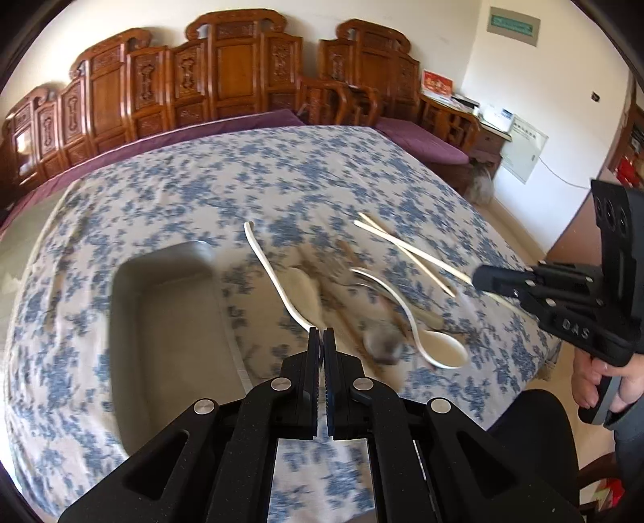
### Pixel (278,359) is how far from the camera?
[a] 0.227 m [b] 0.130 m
a

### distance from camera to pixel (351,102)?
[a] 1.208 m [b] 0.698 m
b

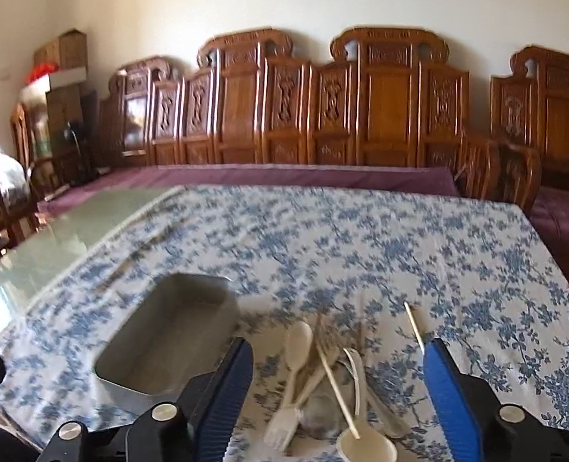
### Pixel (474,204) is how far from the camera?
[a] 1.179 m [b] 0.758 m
b

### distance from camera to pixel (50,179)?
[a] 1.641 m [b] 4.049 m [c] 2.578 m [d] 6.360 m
a

